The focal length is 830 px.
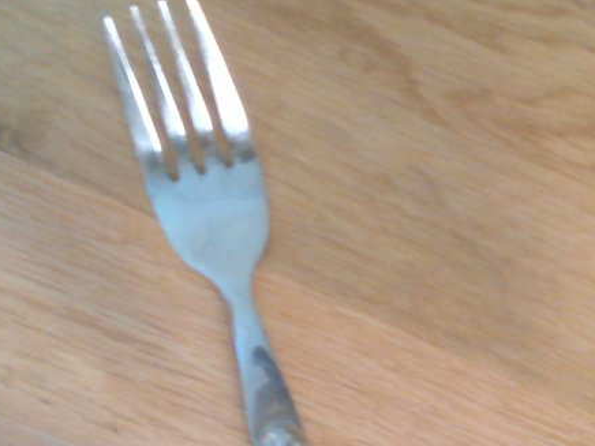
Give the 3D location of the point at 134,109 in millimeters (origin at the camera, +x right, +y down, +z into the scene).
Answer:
(-39, -27, 200)

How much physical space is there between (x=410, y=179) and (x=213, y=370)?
66 millimetres

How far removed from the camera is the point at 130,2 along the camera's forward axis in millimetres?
204

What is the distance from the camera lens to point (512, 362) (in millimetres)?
197

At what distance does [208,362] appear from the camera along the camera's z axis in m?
0.194

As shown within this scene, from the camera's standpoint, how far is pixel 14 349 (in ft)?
0.634

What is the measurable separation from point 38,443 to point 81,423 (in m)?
0.010

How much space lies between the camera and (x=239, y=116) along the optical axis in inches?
7.92

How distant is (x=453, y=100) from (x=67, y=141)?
0.094 meters

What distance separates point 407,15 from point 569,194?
0.195 ft

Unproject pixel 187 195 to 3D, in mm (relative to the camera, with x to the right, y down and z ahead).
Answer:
(-26, -6, 197)

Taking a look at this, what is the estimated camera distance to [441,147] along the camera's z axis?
20.2 centimetres

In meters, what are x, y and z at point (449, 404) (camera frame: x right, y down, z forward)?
(0.036, 0.043, 0.195)

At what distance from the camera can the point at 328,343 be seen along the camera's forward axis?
19.6 centimetres

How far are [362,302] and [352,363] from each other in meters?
0.015

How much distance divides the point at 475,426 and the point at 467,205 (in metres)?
0.053

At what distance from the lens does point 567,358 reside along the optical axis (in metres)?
0.197

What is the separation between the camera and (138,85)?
201mm
